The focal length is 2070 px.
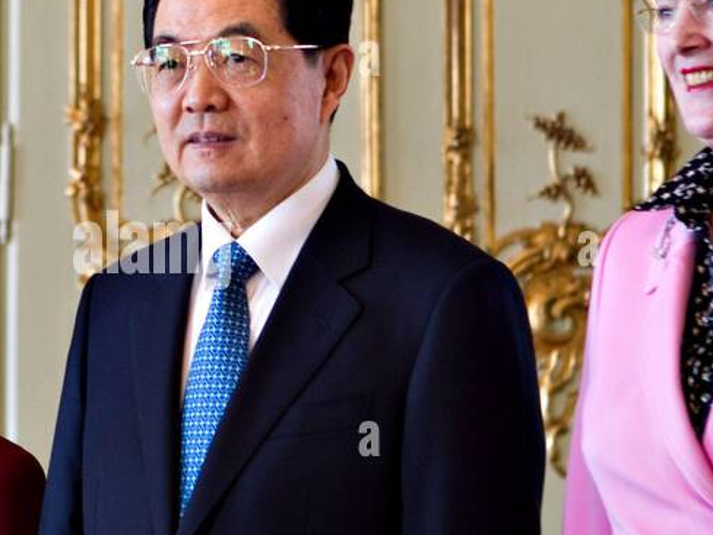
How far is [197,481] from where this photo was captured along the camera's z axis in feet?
6.68

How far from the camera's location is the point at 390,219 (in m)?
2.15

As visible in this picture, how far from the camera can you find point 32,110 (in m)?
4.56

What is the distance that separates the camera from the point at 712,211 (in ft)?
6.89

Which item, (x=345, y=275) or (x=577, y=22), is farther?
(x=577, y=22)

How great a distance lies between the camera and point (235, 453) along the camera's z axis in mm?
2026

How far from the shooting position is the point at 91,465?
2.13 m

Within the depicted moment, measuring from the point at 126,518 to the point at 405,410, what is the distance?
0.30 metres

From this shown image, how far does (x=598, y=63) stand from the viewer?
4.74 metres

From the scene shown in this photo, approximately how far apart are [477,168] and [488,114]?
0.41 feet

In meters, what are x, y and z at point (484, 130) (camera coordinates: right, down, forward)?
(0.28, -0.31, 4.70)

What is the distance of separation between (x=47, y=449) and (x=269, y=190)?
8.30ft

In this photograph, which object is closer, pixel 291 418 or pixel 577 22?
pixel 291 418

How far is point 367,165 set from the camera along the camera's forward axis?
15.3 feet

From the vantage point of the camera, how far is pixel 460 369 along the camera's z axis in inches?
79.3

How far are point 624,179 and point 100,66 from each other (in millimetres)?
1201

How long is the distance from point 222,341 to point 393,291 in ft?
0.60

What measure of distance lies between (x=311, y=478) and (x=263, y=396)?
0.31ft

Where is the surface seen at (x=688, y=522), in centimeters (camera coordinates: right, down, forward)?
(31, 24, 195)

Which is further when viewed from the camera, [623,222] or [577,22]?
[577,22]

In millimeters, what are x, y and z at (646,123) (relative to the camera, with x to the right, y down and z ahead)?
(647, -322, 4752)
